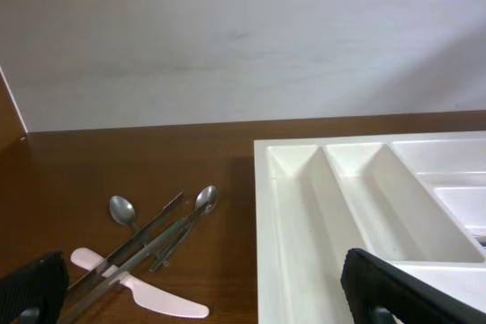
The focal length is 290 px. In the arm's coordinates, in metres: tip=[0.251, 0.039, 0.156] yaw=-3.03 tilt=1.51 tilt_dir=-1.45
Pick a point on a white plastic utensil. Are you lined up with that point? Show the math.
White plastic utensil: at (153, 298)
Where the gripper would land if it went straight down: below the image
Error right in the image ≈ -0.066 m
Error up in the image ≈ 0.108 m
Image right, in the arm's axes = (cos(yaw), sin(yaw)) = (cos(-3.03), sin(-3.03)) = (-0.994, -0.111)
Image up, in the arm's axes = (-sin(yaw), cos(yaw)) = (0.111, -0.994)
Move = error right × image right + error up × image up = -0.066 × (-0.994, -0.111) + 0.108 × (0.111, -0.994) = (0.078, -0.100) m
Target = tip + move = (0.251, 0.039) + (0.078, -0.100) = (0.329, -0.061) m
Length of the move = √(0.078² + (-0.100)²) = 0.127 m
Lined up (within 0.02 m)? 0.127 ≥ 0.02, so no
